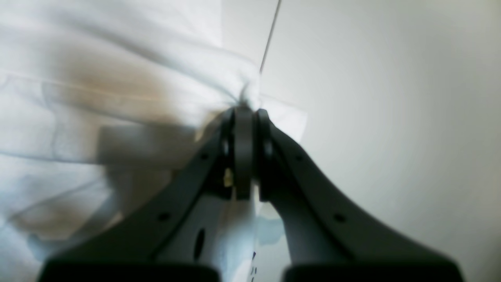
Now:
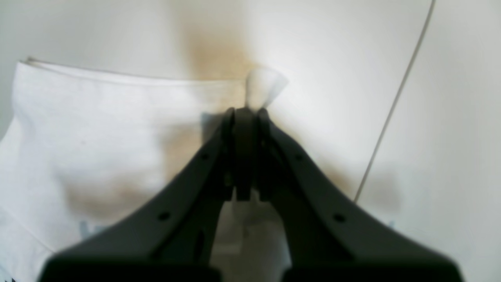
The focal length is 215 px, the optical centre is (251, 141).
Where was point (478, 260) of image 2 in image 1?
[356, 89]
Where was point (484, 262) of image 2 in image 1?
[360, 90]
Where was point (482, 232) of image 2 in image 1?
[356, 64]
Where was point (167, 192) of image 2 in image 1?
on the gripper
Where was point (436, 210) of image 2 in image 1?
[325, 42]
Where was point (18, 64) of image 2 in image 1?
out of view
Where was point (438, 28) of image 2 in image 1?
out of view
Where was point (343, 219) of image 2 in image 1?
on the gripper
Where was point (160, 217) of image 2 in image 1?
on the gripper
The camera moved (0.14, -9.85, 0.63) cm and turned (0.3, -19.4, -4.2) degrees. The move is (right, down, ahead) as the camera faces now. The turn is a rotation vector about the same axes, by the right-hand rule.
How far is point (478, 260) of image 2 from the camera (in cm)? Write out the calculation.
Same point in image 1: (356, 89)
Lens distortion: too large to triangulate
Depth by eye ~ 11.9 cm
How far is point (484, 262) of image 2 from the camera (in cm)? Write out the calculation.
Same point in image 1: (360, 90)
Lens distortion: too large to triangulate
Depth by eye ~ 11.9 cm
